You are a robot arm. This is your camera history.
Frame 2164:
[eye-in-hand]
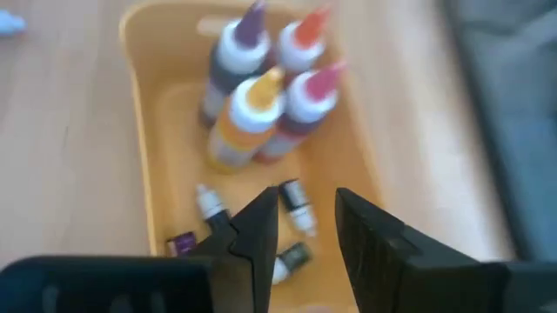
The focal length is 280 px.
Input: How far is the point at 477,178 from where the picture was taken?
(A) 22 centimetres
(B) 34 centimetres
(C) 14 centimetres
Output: B
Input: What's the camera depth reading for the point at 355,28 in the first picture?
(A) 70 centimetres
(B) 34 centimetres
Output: B
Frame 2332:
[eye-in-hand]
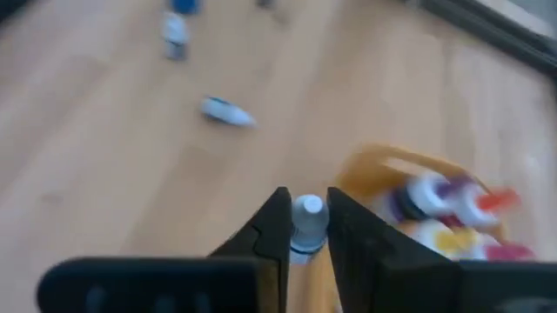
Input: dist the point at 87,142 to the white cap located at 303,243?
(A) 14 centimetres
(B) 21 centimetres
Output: B
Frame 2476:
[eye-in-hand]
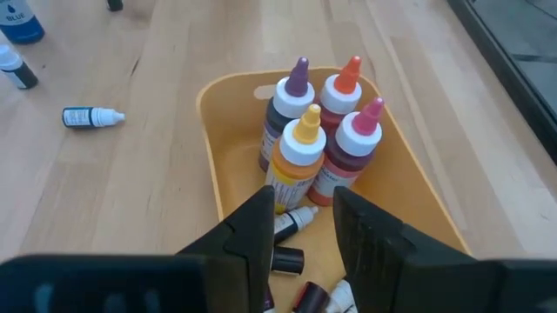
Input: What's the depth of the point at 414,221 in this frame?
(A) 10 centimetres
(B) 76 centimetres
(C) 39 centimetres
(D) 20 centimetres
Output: D
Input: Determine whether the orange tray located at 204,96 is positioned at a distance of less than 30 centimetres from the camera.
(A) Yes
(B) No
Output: A
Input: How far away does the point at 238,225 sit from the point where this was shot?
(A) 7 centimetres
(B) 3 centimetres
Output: A
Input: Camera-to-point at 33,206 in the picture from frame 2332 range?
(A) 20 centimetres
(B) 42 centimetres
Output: A
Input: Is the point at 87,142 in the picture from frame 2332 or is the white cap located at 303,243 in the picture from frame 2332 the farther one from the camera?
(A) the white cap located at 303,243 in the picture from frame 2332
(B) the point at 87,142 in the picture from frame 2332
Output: B
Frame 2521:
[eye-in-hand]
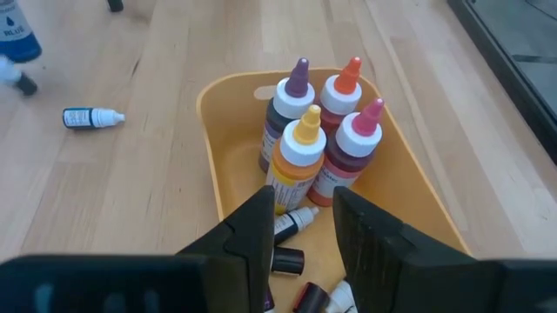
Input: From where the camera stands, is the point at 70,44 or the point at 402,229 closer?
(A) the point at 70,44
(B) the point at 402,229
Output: B
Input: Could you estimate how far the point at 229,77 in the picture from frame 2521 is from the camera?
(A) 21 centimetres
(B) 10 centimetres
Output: A
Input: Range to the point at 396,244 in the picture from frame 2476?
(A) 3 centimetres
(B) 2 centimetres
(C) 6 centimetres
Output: C
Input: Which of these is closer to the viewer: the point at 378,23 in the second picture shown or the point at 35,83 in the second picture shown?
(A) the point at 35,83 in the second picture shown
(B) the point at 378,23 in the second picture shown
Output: A
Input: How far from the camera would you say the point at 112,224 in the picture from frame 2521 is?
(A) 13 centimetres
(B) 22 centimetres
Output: B
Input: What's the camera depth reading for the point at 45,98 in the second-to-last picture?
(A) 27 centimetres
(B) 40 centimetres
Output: A
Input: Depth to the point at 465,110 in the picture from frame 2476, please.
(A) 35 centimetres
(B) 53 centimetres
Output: A
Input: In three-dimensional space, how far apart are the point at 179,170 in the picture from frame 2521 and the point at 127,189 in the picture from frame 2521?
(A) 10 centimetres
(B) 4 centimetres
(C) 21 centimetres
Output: B
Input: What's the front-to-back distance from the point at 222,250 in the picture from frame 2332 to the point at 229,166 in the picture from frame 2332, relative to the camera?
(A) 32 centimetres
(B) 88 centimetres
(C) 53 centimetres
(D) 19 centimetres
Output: D
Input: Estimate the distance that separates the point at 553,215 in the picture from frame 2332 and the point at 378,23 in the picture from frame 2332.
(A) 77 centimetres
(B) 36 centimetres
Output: B
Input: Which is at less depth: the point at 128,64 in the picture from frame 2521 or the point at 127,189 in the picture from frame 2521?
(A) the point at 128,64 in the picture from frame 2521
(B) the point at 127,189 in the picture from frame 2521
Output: B
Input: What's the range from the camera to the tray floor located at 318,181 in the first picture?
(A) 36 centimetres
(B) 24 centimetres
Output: B
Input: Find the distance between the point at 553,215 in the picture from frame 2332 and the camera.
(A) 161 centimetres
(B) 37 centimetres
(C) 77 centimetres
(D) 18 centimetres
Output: B
